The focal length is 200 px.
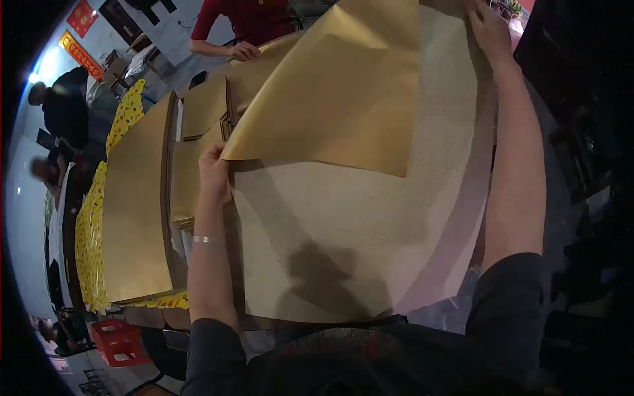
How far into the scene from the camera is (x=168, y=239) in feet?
1.236

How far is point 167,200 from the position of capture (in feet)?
1.375

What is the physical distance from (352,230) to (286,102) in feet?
0.728

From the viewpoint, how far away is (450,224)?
28.5cm

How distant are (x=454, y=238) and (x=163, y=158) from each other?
713 millimetres

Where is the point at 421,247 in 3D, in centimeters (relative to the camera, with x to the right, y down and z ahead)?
(17.6, 8.1, 30.1)

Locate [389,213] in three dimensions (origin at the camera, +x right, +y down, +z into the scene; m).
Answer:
(0.110, 0.022, 0.291)

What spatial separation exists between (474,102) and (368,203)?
24.1cm

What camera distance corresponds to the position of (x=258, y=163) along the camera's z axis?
13.72 inches

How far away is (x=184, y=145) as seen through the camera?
1.638 feet

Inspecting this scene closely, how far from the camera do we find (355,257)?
0.330 meters

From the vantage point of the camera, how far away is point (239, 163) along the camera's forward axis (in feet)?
1.167

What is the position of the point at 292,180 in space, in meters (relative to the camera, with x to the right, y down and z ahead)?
(-0.042, -0.032, 0.344)

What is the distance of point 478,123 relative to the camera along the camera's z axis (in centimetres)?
22.5

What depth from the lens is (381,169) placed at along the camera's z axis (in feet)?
0.905
